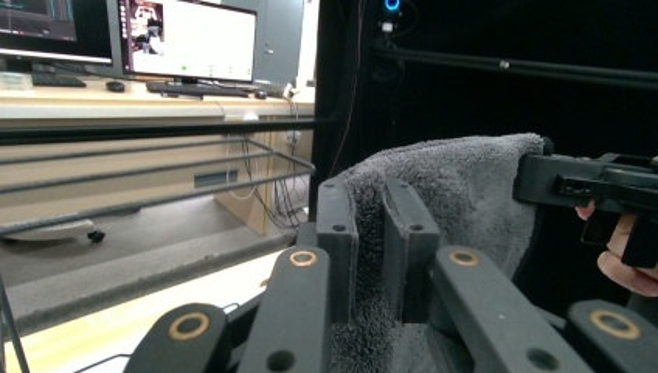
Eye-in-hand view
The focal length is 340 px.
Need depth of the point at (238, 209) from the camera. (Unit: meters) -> 2.0
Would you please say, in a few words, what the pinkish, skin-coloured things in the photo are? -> A person's fingers
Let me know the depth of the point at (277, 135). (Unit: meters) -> 1.7
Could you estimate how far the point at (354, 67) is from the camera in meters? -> 1.4
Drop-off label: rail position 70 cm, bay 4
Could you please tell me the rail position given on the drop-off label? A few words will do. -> 70 cm
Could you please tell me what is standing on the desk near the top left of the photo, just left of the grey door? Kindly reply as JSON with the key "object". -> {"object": "computer monitor"}
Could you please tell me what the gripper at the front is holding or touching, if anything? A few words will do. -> A grey towel
